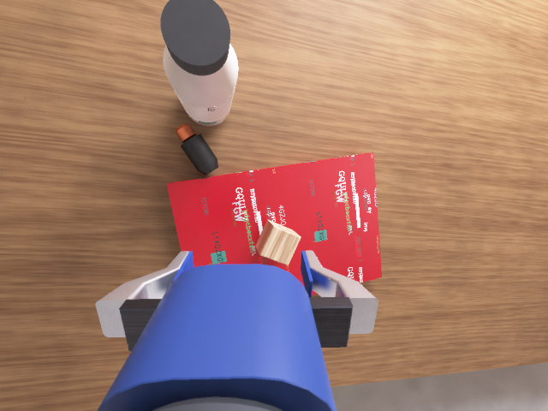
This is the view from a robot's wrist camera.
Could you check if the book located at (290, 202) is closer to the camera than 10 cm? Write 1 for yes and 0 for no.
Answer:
0
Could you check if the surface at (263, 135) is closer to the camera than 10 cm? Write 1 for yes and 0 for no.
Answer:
0
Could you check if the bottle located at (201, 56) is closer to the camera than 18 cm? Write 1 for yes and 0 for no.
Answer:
1
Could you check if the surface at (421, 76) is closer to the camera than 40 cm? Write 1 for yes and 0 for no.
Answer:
1
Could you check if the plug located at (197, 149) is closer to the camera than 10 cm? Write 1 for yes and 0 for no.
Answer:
0
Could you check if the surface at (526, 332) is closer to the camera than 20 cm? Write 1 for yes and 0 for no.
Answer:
0
